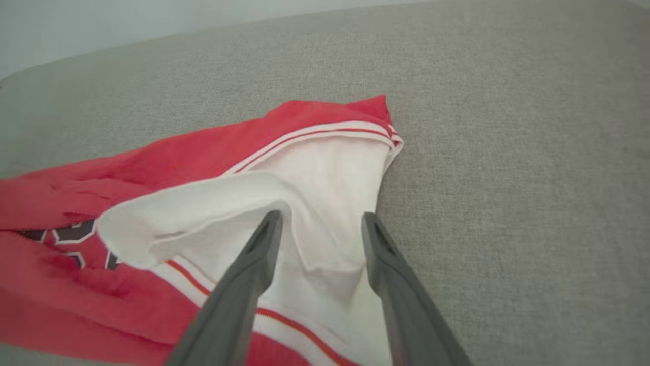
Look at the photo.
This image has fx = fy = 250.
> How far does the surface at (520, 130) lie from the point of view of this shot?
Approx. 6.2 inches
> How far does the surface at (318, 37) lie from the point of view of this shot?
Approx. 9.5 inches
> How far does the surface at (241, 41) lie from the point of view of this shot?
Approx. 10.6 inches
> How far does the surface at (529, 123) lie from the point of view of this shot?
Approx. 6.3 inches
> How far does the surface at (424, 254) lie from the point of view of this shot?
Approx. 5.3 inches
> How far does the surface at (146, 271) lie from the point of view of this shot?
Approx. 5.7 inches
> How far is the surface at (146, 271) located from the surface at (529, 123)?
Approx. 10.1 inches
